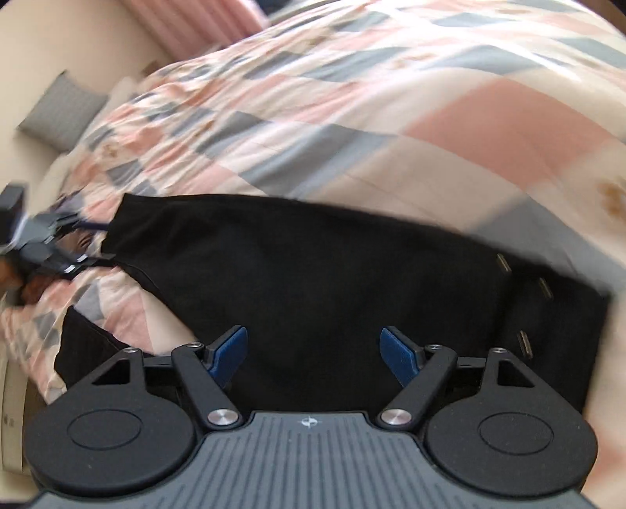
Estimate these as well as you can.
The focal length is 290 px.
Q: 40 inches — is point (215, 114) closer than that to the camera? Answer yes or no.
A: yes
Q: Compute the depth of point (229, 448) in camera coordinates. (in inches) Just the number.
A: 1.9
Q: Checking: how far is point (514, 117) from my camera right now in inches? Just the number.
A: 7.7
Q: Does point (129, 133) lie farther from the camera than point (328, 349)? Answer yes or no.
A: yes
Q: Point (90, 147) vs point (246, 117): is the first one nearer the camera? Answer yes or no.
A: no
